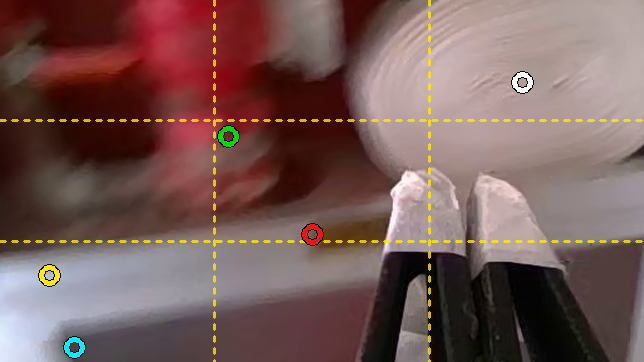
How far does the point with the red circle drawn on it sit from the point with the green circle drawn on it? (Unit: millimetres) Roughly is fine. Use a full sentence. Going straight from the point with the green circle drawn on it to the point with the red circle drawn on it covers 111 millimetres.
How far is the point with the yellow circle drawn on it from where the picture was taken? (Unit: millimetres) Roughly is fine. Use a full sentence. The point with the yellow circle drawn on it appears at a camera distance of 698 millimetres.
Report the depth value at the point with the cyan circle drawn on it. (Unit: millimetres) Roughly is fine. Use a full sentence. The range from the camera to the point with the cyan circle drawn on it is 741 millimetres.
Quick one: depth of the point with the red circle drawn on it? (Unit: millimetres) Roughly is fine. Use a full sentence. As far as I can tell, the point with the red circle drawn on it is 708 millimetres from the camera.
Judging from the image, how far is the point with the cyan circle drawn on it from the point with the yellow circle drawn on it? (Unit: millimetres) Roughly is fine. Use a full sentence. The point with the cyan circle drawn on it and the point with the yellow circle drawn on it sit about 83 millimetres from each other.
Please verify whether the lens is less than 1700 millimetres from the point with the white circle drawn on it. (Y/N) Y
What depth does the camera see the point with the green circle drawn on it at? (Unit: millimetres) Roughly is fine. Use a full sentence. Along the camera's viewing axis, the point with the green circle drawn on it is 710 millimetres out.
